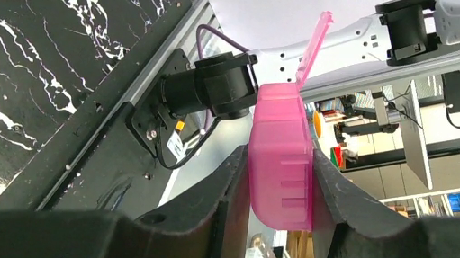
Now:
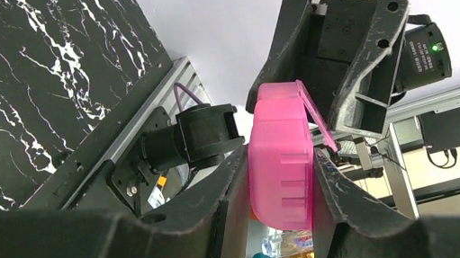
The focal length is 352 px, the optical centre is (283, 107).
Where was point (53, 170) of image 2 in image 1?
[73, 110]
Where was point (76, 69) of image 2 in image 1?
[93, 4]
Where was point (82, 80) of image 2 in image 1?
[100, 16]
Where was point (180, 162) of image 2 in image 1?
[200, 108]
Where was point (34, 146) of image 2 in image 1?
[53, 84]
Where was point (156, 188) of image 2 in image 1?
[174, 132]
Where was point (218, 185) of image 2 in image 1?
on the gripper
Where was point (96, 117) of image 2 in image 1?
[115, 56]
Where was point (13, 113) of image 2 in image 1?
[31, 48]
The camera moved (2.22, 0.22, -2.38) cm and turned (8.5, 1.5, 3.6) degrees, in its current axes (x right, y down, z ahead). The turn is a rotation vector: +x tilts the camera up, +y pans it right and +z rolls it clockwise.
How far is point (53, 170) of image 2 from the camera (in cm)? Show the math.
Same point in image 1: (73, 110)
Lens distortion: small
Corrected for the turn = (73, 110) rotated by (-8.5, -1.5, -3.6) degrees = (59, 177)
Disparity in y = 177 - 170 = 7 px, too small to triangulate
Depth by eye ≈ 37.7 cm
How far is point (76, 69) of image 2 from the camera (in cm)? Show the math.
Same point in image 1: (93, 4)
Lens distortion: small
Corrected for the turn = (93, 4) rotated by (-8.5, -1.5, -3.6) degrees = (82, 70)
Disparity in x = 82 - 76 = 6 px, too small to triangulate
Depth by eye ≈ 45.4 cm
